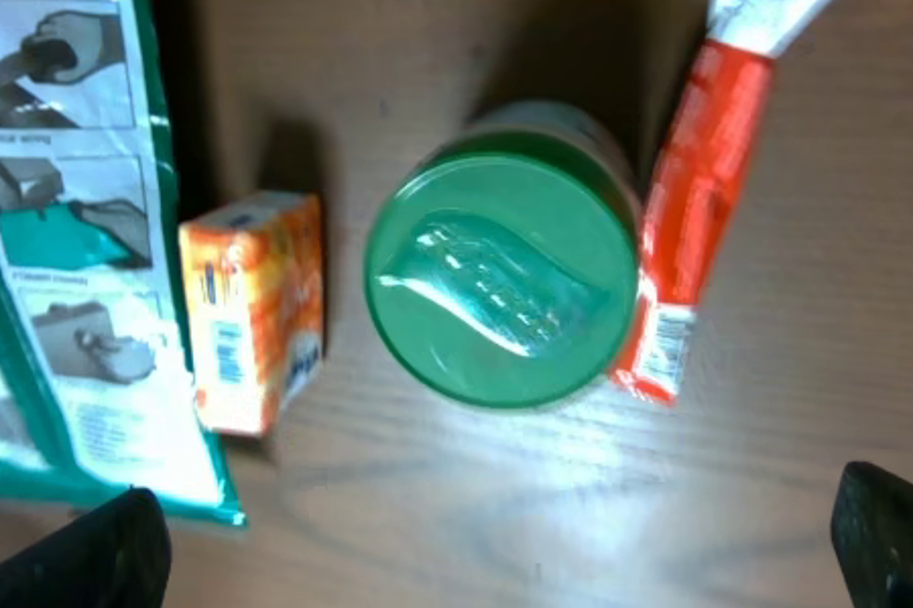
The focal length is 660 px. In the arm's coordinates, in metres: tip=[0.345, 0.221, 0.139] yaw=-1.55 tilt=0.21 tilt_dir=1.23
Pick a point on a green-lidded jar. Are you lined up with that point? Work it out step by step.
Green-lidded jar: pixel (501, 263)
Going straight down, the gripper lands at: (540, 345)
Offset right in the image ~ -0.010 m
Offset up in the image ~ 0.020 m
Image right, in the arm's axes = (cos(yaw), sin(yaw)) = (cos(-1.55), sin(-1.55)) = (0.021, -1.000)
Image up, in the arm's axes = (-sin(yaw), cos(yaw)) = (1.000, 0.021)
Move = offset right * image right + offset up * image up = -0.010 * (0.021, -1.000) + 0.020 * (1.000, 0.021) = (0.020, 0.010) m
New position = tip + move = (0.345, 0.221) + (0.020, 0.010) = (0.365, 0.231) m
Length of the move = sqrt(0.020**2 + 0.010**2) = 0.022 m
Lined up (within 0.02 m)? 0.022 >= 0.02, so no
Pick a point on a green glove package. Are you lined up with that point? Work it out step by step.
Green glove package: pixel (9, 181)
Going straight down, the gripper lands at: (540, 345)
Offset right in the image ~ -0.179 m
Offset up in the image ~ 0.026 m
Image right, in the arm's axes = (cos(yaw), sin(yaw)) = (cos(-1.55), sin(-1.55)) = (0.021, -1.000)
Image up, in the arm's axes = (-sin(yaw), cos(yaw)) = (1.000, 0.021)
Move = offset right * image right + offset up * image up = -0.179 * (0.021, -1.000) + 0.026 * (1.000, 0.021) = (0.022, 0.180) m
New position = tip + move = (0.345, 0.221) + (0.022, 0.180) = (0.367, 0.401) m
Length of the move = sqrt(0.022**2 + 0.180**2) = 0.181 m
Lined up (within 0.02 m)? 0.181 >= 0.02, so no
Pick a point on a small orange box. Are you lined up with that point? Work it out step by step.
Small orange box: pixel (253, 245)
Going straight down, the gripper lands at: (540, 345)
Offset right in the image ~ -0.095 m
Offset up in the image ~ 0.009 m
Image right, in the arm's axes = (cos(yaw), sin(yaw)) = (cos(-1.55), sin(-1.55)) = (0.021, -1.000)
Image up, in the arm's axes = (-sin(yaw), cos(yaw)) = (1.000, 0.021)
Move = offset right * image right + offset up * image up = -0.095 * (0.021, -1.000) + 0.009 * (1.000, 0.021) = (0.007, 0.095) m
New position = tip + move = (0.345, 0.221) + (0.007, 0.095) = (0.352, 0.316) m
Length of the move = sqrt(0.007**2 + 0.095**2) = 0.095 m
Lined up (within 0.02 m)? 0.095 >= 0.02, so no
